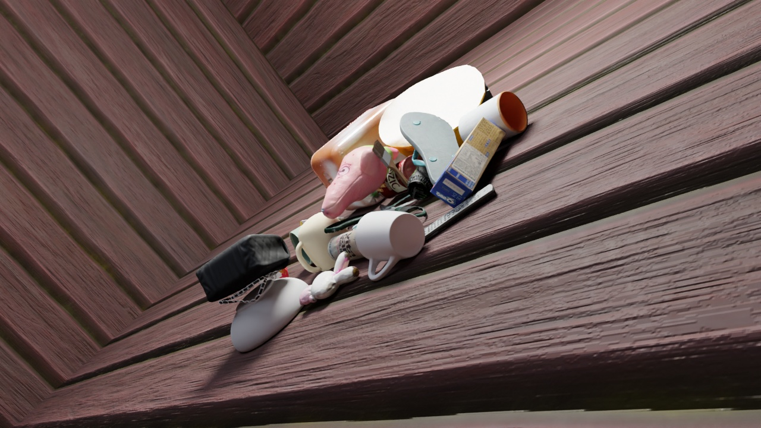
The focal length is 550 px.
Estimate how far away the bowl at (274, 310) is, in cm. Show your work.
Edge pixels: (230, 340), (308, 284)
Physical size: about 18.0 cm
Apparent size = sqrt((308 - 230)^2 + (340 - 284)^2) = 96 px
Depth = focal length * physical size / apparent size = 550 * 18.0 / 96 = 103.1 cm
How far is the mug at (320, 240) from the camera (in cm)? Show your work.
Edge pixels: (325, 215), (306, 270)
Physical size: about 11.7 cm
Apparent size = sqrt((325 - 306)^2 + (270 - 215)^2) = 58 px
Depth = focal length * physical size / apparent size = 550 * 11.7 / 58 = 110.9 cm
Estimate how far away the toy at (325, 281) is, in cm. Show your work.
Edge pixels: (300, 304), (354, 266)
Physical size: about 11.4 cm
Apparent size = sqrt((354 - 300)^2 + (304 - 266)^2) = 66 px
Depth = focal length * physical size / apparent size = 550 * 11.4 / 66 = 95.0 cm
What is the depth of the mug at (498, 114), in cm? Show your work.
Edge pixels: (459, 135), (524, 107)
Physical size: about 13.6 cm
Apparent size = sqrt((524 - 459)^2 + (135 - 107)^2) = 71 px
Depth = focal length * physical size / apparent size = 550 * 13.6 / 71 = 105.4 cm
